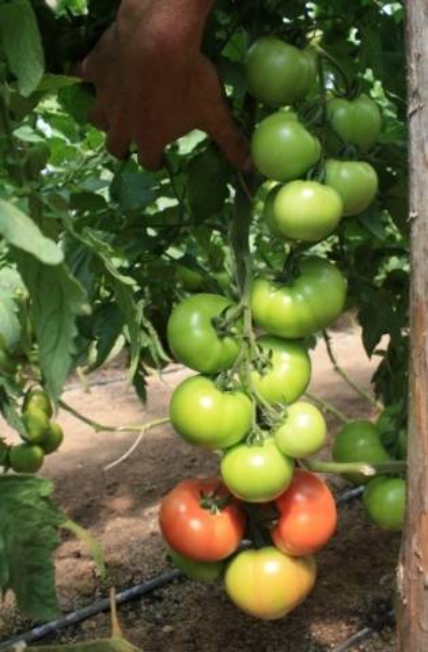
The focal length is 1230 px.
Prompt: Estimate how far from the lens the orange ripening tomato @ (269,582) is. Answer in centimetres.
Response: approx. 95.2 cm

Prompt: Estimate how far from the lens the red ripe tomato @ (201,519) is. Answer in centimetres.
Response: approx. 95.6 cm

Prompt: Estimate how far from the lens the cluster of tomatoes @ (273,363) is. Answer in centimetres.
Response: approx. 91.9 cm

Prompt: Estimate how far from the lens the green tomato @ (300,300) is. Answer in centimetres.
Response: approx. 90.8 cm

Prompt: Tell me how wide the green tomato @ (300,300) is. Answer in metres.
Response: approx. 0.073 m

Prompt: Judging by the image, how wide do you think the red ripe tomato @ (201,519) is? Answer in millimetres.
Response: approx. 68 mm

